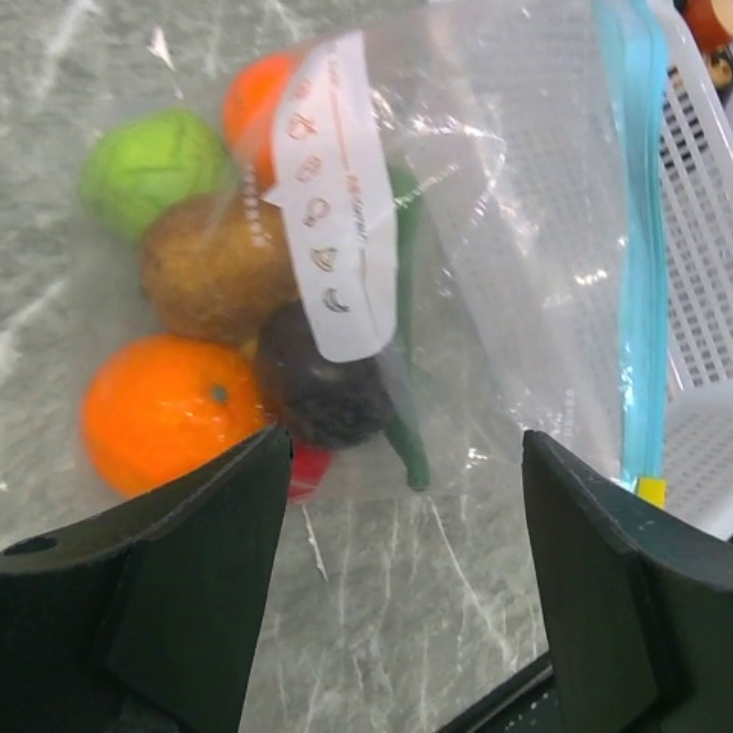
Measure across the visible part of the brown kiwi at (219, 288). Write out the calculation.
Actual span ≈ 5.9 cm
Endpoints: (199, 194), (232, 343)
Span in pixels = √((232 - 199)² + (343 - 194)²) = 153 px
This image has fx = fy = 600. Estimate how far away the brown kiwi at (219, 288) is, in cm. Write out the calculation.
Depth = focal length · actual span / span in pixels = 600 · 5.9 / 153 = 23.1 cm
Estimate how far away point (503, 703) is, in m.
0.37
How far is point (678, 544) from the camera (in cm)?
8.0
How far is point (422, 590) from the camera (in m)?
0.35
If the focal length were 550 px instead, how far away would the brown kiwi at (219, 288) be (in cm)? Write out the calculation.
Depth = focal length · actual span / span in pixels = 550 · 5.9 / 153 = 21.2 cm
